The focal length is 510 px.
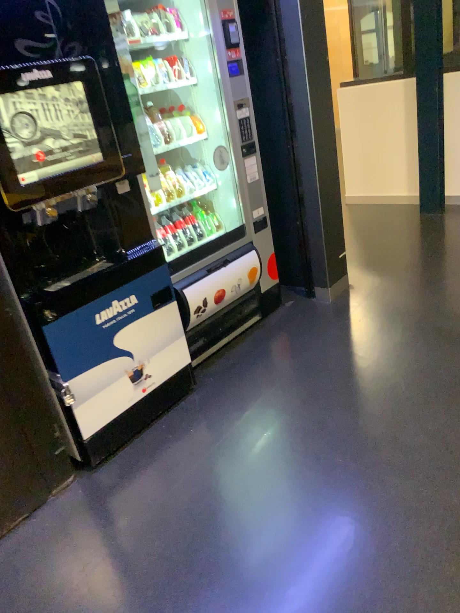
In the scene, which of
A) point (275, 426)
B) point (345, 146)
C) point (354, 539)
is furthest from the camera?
point (345, 146)

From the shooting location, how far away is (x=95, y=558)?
1695 mm

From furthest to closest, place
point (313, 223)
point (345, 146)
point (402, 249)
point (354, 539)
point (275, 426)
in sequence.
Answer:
point (345, 146)
point (402, 249)
point (313, 223)
point (275, 426)
point (354, 539)

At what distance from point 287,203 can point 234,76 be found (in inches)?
33.0

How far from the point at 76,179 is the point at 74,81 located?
1.09ft

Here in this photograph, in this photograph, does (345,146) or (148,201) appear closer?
(148,201)

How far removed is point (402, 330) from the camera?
2658mm

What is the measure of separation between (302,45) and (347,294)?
1.44m

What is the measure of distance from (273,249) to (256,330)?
514 millimetres

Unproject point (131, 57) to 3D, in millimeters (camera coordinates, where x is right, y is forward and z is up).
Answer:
(-445, 2324, 1111)

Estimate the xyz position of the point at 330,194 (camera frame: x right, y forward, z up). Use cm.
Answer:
(60, 297, 62)

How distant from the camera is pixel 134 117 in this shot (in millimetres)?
2086

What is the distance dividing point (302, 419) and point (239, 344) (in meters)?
0.80

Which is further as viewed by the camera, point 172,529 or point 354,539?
point 172,529

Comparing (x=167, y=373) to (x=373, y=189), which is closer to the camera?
(x=167, y=373)

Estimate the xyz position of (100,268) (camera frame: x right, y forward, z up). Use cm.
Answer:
(-52, 207, 13)

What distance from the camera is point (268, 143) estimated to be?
3.07 meters

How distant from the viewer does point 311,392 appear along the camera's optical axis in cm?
232

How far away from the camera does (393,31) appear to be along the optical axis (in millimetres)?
4168

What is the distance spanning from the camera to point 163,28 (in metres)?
2.49

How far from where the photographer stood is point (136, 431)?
2246mm

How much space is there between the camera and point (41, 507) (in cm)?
194

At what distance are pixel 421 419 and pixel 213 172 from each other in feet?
5.50
